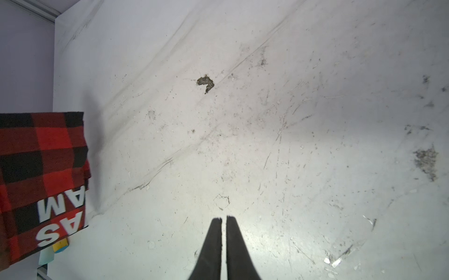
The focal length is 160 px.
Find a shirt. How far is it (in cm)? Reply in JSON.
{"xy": [41, 174], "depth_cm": 25.6}
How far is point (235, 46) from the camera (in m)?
0.228
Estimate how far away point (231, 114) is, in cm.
22.6
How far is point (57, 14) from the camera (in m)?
0.488
